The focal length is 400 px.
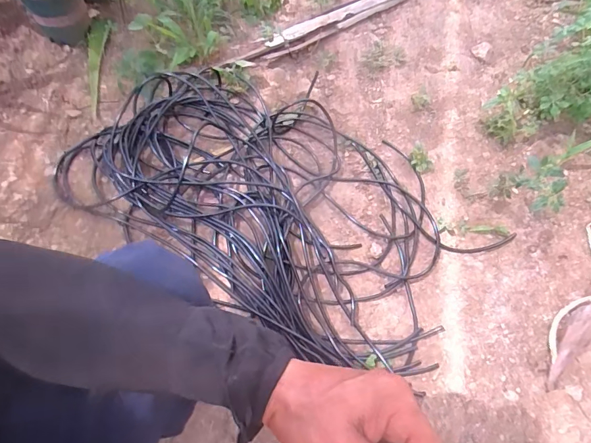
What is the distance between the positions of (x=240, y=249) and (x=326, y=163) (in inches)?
10.23

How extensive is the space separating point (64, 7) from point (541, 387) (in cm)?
108.2

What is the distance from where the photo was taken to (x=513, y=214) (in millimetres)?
787

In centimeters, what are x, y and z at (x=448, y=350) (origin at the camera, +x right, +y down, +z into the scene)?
(25.4, 21.4, 67.0)

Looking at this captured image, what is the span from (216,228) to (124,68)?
34.5cm

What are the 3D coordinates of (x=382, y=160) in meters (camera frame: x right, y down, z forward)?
(0.178, -0.124, 0.824)

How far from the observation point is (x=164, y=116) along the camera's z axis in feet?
2.58

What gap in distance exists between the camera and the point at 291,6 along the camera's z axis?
95.9 centimetres

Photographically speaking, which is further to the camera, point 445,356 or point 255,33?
point 255,33

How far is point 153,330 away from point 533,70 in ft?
2.93

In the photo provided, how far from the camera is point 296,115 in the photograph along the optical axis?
2.772 feet

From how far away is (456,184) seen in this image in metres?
0.80

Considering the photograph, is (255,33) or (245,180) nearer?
(245,180)

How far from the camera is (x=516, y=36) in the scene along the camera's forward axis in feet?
3.25

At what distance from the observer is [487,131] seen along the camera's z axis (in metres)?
0.85

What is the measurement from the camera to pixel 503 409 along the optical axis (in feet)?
2.13

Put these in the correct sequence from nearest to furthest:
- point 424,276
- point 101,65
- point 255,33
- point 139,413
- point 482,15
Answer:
1. point 139,413
2. point 424,276
3. point 101,65
4. point 255,33
5. point 482,15

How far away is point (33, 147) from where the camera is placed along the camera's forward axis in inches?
29.81

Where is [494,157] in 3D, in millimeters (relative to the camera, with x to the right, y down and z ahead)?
(416, -133, 839)

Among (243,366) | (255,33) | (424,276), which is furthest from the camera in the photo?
(255,33)

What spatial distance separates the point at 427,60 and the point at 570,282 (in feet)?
1.84

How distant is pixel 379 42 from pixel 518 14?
0.41 metres

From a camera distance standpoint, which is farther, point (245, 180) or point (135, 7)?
point (135, 7)
